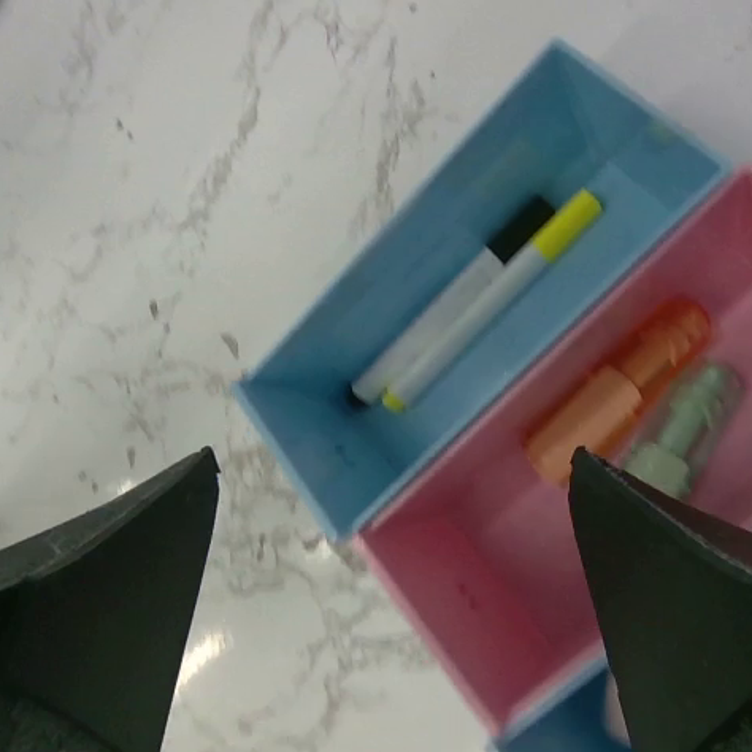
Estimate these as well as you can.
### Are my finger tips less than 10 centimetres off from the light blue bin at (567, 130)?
no

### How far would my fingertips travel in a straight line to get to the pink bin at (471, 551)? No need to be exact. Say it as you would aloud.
twelve centimetres

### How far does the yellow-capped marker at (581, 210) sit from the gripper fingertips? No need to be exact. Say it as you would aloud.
fifteen centimetres

